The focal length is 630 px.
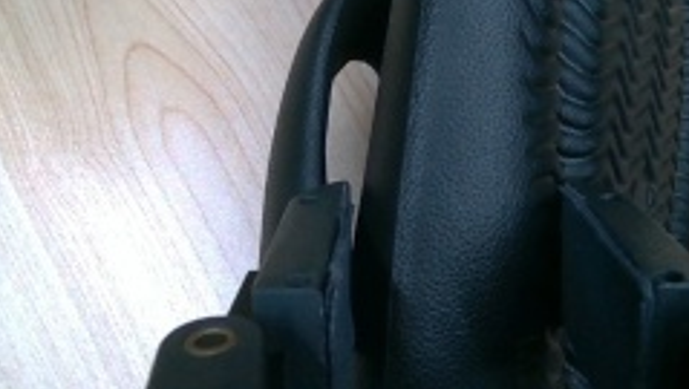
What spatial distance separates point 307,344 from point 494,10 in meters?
0.059

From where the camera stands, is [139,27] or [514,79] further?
[139,27]

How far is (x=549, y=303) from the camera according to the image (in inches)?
3.75

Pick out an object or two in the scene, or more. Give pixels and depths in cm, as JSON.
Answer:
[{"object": "black shoe", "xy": [543, 99], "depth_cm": 9.6}]

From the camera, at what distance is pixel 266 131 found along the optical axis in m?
0.183

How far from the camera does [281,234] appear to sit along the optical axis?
86mm

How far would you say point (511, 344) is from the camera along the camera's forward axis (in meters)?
0.092

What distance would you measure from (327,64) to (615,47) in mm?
58

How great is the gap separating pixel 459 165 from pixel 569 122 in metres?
0.022

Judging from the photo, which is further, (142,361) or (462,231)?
(142,361)

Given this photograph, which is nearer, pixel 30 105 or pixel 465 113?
pixel 465 113

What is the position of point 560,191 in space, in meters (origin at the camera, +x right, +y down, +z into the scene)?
(0.034, 0.000, 0.094)

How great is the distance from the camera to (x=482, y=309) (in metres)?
0.091

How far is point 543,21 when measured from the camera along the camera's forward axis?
0.097 metres

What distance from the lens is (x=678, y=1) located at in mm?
136

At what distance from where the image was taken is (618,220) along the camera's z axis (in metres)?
0.083

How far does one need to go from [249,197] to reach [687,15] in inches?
4.85

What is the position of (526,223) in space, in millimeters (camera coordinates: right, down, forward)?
(28, 4, 93)
